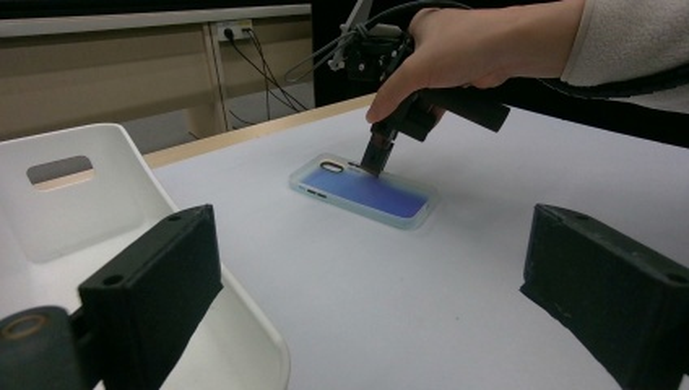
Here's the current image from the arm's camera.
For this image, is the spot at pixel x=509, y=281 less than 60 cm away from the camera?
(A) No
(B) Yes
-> B
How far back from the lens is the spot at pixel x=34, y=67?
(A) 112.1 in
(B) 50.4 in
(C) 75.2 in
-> B
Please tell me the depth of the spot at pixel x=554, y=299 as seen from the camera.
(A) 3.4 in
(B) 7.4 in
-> A
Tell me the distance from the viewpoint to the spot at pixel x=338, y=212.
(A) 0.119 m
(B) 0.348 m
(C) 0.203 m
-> B
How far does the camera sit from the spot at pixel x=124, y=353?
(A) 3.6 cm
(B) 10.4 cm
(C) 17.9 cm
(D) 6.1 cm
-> D
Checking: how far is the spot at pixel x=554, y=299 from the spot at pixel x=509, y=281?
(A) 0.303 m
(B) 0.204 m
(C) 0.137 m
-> B
